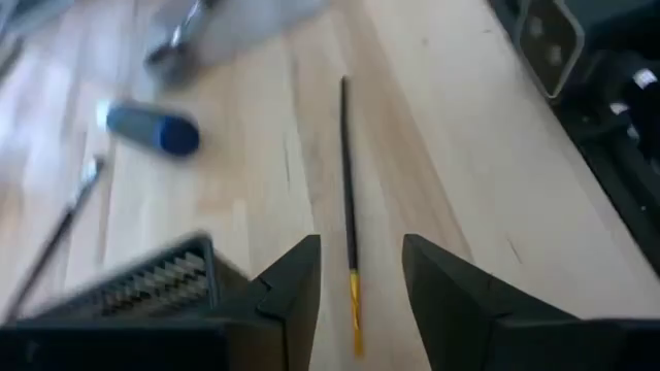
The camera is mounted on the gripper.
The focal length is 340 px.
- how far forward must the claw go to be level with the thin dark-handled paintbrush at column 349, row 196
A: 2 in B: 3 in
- B
